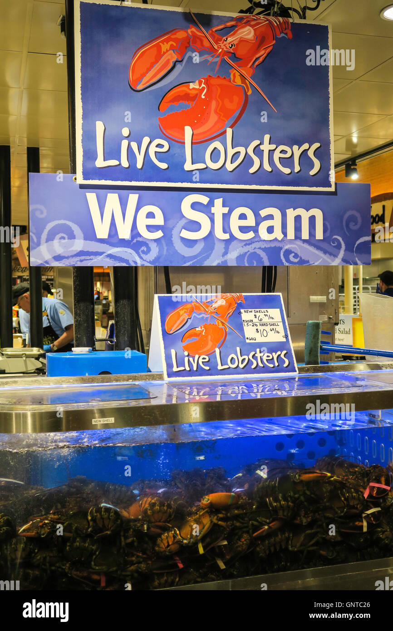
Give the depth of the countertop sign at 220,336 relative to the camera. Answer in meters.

~2.62 meters

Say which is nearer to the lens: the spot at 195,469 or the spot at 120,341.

the spot at 195,469

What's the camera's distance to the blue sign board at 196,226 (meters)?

~2.63 meters

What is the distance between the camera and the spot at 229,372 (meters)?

~2.59 meters

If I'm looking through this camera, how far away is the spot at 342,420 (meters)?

~2.27 meters

